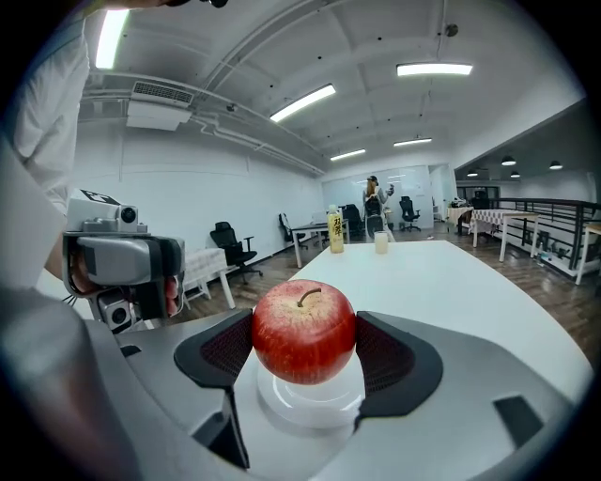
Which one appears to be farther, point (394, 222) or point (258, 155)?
point (394, 222)

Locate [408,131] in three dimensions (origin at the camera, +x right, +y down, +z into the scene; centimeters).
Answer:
(351.5, -356.1, 334.1)

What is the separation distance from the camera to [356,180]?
4.847m

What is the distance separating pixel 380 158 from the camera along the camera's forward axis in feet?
14.022

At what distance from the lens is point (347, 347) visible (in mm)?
68

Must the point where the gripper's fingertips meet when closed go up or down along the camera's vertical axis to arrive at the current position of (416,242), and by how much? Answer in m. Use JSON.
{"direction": "up", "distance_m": 0.040}

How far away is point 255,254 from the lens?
7.880 ft

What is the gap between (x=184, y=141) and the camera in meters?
1.756

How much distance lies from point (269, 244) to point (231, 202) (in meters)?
1.328

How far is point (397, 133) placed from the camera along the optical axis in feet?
11.618

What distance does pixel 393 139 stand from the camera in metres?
3.814

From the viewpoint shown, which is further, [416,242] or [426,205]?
[426,205]

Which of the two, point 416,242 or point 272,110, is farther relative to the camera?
point 272,110

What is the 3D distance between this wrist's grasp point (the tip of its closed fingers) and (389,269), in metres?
0.369

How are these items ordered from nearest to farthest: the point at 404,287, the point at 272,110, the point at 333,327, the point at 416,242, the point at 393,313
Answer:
the point at 333,327
the point at 393,313
the point at 404,287
the point at 416,242
the point at 272,110

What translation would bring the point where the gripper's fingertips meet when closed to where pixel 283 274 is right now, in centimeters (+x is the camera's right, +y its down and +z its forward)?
(-30.3, 54.0, 225.0)

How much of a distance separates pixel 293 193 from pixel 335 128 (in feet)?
7.845

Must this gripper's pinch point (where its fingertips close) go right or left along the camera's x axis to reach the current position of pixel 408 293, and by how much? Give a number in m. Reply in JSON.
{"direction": "right", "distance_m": 0.229}

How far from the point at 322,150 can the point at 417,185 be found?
11.828 feet

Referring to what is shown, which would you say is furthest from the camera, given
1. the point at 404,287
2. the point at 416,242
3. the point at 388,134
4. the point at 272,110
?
the point at 388,134

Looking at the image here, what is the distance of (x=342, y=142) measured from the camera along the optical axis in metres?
4.168

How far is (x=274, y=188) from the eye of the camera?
3.604 meters

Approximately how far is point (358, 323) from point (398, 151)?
597.2 centimetres

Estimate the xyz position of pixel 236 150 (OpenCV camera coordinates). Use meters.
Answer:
(-1.421, -1.943, 2.642)

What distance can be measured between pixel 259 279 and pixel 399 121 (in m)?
5.519

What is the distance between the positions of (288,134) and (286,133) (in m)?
0.089

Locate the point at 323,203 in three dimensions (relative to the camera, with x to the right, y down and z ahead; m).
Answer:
(0.916, -1.512, 5.741)
